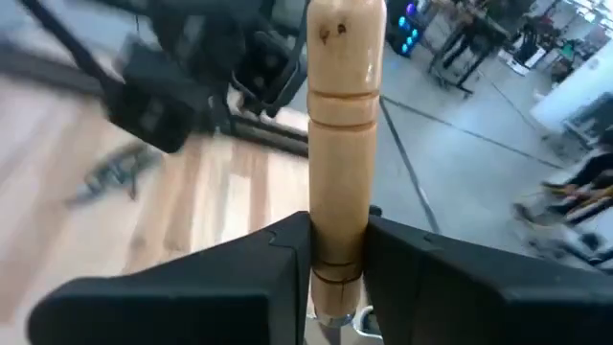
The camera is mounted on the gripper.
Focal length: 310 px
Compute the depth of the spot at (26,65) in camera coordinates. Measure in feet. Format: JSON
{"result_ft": 1.8}
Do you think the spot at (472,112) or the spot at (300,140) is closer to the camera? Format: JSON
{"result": "spot at (300,140)"}
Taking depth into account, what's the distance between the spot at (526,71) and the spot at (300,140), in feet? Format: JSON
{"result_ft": 19.5}
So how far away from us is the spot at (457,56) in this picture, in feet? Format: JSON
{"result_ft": 14.6}
